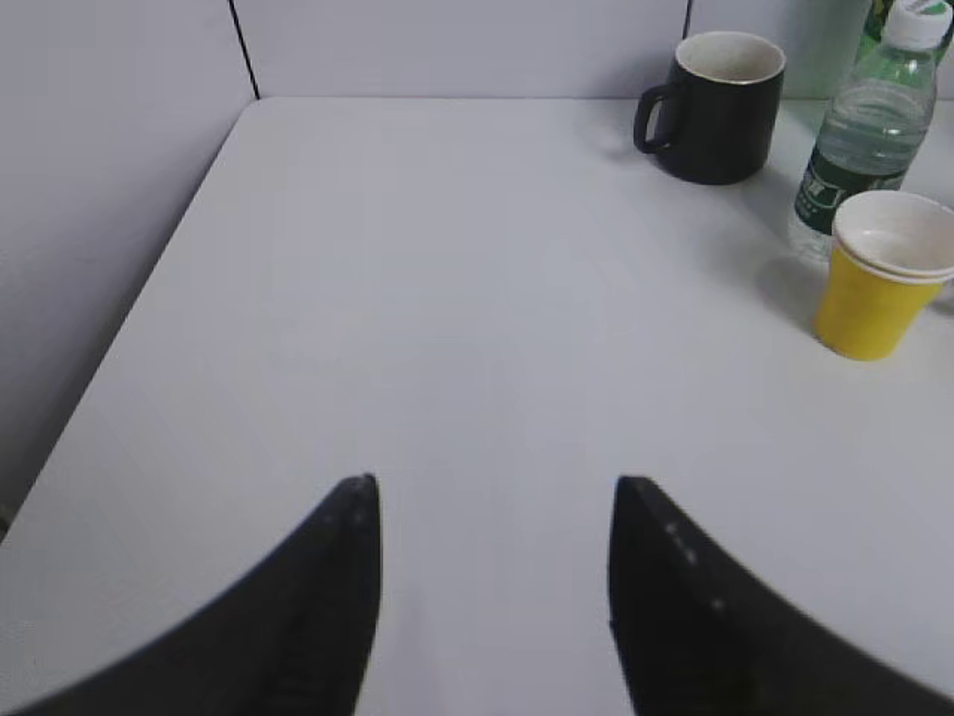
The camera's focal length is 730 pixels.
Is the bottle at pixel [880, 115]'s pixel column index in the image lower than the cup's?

no

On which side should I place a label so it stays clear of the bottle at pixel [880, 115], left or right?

left

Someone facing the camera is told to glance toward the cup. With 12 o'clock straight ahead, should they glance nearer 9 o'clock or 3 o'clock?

9 o'clock

